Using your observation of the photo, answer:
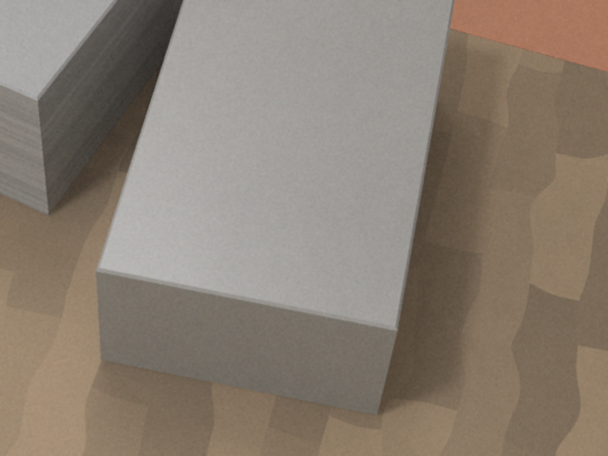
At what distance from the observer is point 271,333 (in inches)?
17.06

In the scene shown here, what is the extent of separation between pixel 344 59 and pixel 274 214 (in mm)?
65

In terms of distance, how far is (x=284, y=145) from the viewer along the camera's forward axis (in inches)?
17.89

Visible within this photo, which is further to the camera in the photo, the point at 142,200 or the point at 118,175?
the point at 118,175

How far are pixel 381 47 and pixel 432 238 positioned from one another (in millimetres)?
66

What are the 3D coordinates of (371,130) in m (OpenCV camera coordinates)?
(0.021, -0.029, 0.460)

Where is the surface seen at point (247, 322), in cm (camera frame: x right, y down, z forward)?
(-1.6, 2.7, 43.1)

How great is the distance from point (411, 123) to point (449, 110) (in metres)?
0.073

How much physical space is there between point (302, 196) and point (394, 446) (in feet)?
0.262

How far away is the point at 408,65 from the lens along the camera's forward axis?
47.7 cm

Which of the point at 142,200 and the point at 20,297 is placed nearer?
the point at 142,200

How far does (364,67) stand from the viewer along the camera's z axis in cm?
47.5

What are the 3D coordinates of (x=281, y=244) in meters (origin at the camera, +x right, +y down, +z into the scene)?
(-0.006, 0.005, 0.433)

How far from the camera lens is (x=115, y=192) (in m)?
0.501

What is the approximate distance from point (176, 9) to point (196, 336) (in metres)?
0.137

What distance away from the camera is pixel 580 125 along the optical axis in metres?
0.534

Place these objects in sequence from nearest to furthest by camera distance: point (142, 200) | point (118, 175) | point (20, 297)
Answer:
point (142, 200), point (20, 297), point (118, 175)

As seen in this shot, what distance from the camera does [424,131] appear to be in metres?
0.462

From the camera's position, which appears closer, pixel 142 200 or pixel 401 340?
pixel 142 200

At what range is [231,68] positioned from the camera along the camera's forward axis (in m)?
0.470

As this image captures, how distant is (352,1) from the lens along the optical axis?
19.35 inches

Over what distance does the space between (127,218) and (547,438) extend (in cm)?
14.3

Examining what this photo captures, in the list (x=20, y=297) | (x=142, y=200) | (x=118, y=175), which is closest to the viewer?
(x=142, y=200)
